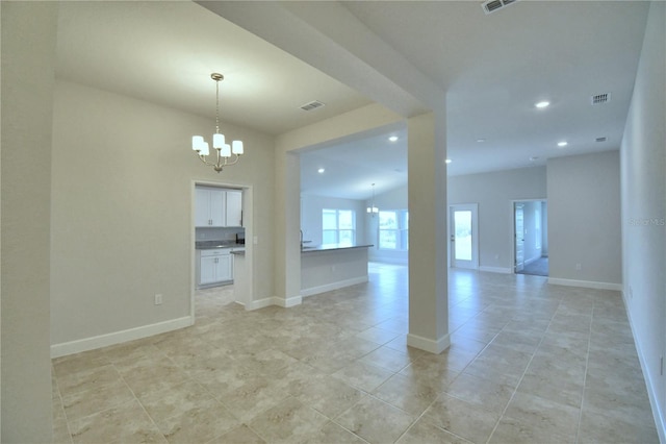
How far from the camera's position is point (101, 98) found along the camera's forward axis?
3314 mm

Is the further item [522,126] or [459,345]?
[522,126]

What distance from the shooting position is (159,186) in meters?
3.76

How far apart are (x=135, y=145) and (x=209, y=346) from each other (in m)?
2.54

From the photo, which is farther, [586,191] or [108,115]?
[586,191]

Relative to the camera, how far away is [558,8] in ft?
6.70

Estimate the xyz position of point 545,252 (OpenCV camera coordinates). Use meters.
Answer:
(9.07, 1.31, 12.60)

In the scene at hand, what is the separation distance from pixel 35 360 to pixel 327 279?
5413 mm

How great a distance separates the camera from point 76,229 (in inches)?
124

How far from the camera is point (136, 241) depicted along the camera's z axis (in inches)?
140

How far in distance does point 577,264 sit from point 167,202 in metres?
7.68

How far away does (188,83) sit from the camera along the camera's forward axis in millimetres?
3158

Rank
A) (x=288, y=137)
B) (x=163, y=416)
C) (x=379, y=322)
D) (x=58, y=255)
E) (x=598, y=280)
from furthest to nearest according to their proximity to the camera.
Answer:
1. (x=598, y=280)
2. (x=288, y=137)
3. (x=379, y=322)
4. (x=58, y=255)
5. (x=163, y=416)

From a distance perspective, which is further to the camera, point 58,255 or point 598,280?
point 598,280

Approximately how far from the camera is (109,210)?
3.38m

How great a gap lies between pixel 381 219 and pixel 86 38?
1028 cm

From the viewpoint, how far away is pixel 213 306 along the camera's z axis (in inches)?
197

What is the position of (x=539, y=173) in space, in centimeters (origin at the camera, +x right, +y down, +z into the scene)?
(530, -124, 759)

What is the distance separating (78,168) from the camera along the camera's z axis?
10.4 feet

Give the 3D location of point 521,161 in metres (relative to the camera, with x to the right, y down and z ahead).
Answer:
(4.48, -1.44, 7.01)

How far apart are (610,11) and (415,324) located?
3021 mm

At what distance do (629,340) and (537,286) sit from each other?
3082 mm

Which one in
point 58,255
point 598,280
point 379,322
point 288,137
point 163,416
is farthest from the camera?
point 598,280
